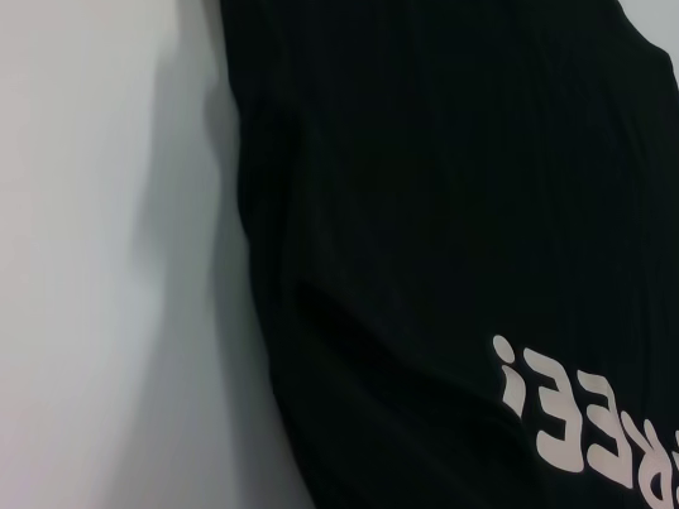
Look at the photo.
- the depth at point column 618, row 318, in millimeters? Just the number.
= 423
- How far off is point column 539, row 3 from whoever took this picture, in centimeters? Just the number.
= 55.4
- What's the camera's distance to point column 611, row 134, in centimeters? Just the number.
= 54.3
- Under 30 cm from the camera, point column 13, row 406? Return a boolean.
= True
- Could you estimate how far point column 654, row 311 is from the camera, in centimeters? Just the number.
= 46.1
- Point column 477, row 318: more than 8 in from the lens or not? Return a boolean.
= True
